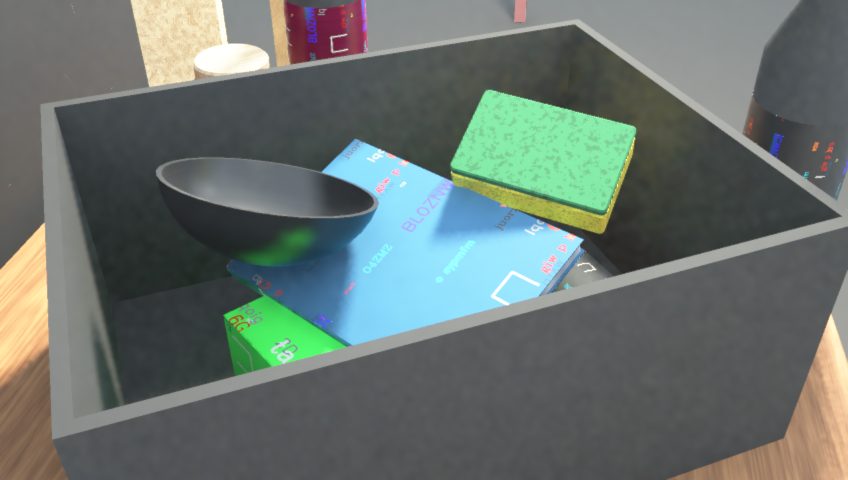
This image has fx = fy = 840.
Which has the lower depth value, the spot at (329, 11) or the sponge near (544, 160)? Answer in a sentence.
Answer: The sponge near (544, 160) is closer to the camera.
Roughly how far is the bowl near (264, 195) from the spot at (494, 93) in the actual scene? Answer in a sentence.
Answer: My estimate is 169 millimetres.
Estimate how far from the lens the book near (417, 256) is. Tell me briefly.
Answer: 520 millimetres, roughly.
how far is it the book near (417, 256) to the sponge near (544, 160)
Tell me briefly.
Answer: ~101 millimetres
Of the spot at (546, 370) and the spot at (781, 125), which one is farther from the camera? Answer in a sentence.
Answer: The spot at (781, 125), it's more distant.
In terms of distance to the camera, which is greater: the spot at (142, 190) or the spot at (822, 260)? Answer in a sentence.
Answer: The spot at (142, 190) sits farther back.
